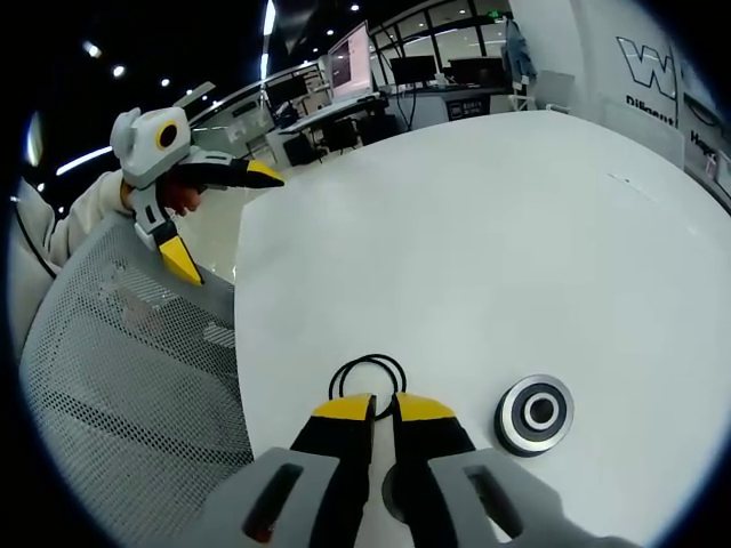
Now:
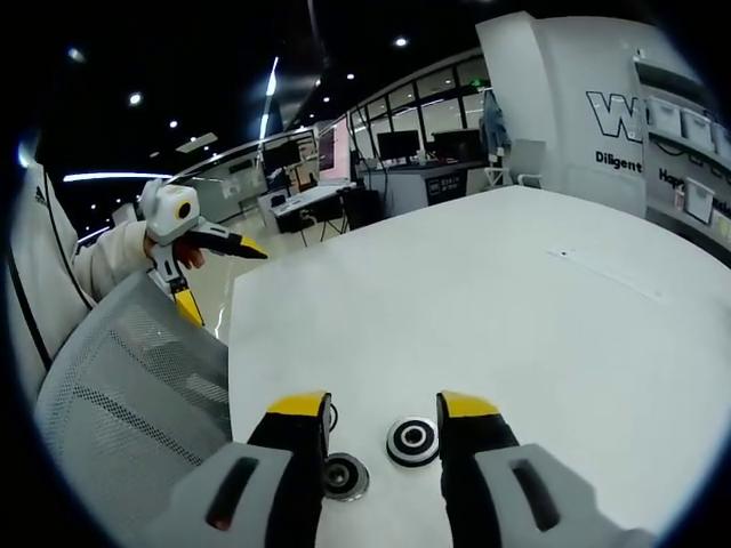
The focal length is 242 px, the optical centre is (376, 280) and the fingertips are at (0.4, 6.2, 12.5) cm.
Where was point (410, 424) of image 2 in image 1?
[537, 390]
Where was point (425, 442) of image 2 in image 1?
[555, 421]
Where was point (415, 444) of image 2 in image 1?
[541, 425]
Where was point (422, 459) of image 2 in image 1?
[544, 447]
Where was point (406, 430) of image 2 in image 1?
[530, 401]
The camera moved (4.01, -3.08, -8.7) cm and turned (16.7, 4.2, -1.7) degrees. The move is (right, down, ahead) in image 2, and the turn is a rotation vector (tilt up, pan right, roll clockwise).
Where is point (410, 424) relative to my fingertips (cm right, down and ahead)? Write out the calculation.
Match in image 1: (537, 390)
Lens distortion: too large to triangulate
Estimated depth: about 16.5 cm
Right of the camera: about 2.6 cm
Down from the camera: about 11.3 cm
Offset = (right, down, depth) - fingertips = (2.6, 11.3, 16.5) - (0.4, 6.2, 12.5) = (2.2, 5.1, 4.0) cm
Would closing now pinch that exact spot? no
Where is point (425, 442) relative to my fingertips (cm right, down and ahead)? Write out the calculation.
Match in image 1: (555, 421)
Lens distortion: too large to triangulate
Estimated depth: about 14.9 cm
Right of the camera: about 3.6 cm
Down from the camera: about 12.1 cm
Offset = (right, down, depth) - fingertips = (3.6, 12.1, 14.9) - (0.4, 6.2, 12.5) = (3.2, 5.9, 2.4) cm
Would closing now pinch that exact spot? no
